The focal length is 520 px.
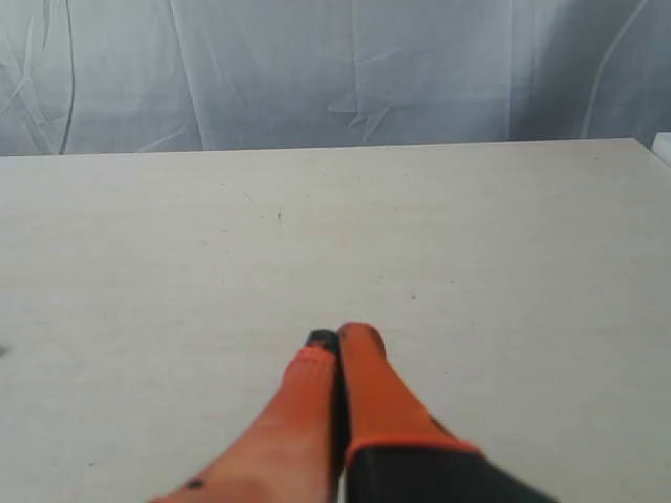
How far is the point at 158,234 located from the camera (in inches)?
19.78

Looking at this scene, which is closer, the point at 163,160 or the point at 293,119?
the point at 163,160

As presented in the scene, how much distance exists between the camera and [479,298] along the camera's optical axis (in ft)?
1.387

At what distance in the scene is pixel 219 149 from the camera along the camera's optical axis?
83.3 centimetres

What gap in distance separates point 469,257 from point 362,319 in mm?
131

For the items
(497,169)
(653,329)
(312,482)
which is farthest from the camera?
(497,169)

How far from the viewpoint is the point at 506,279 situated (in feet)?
1.458

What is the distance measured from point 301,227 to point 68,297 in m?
0.212

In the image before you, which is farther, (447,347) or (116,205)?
(116,205)

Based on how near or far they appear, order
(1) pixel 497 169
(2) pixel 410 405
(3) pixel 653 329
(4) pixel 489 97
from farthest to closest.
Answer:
1. (4) pixel 489 97
2. (1) pixel 497 169
3. (3) pixel 653 329
4. (2) pixel 410 405

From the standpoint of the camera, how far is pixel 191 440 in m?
0.308

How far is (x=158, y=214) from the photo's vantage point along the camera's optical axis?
21.01 inches

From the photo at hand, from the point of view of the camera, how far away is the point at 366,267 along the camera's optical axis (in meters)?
0.457

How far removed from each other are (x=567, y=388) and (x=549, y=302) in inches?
3.50

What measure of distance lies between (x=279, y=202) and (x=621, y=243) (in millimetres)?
339

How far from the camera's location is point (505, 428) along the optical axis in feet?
1.050

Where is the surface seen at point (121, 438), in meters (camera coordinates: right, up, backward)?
(-0.126, -0.124, -0.308)

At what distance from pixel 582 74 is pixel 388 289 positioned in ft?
1.642

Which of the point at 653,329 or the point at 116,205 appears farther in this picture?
the point at 116,205

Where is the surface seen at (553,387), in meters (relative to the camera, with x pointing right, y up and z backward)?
(0.146, -0.106, -0.347)

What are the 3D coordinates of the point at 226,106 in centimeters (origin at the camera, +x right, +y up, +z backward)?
(-16.4, 18.7, -79.3)

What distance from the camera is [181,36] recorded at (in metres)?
0.741

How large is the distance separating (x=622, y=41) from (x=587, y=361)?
524mm
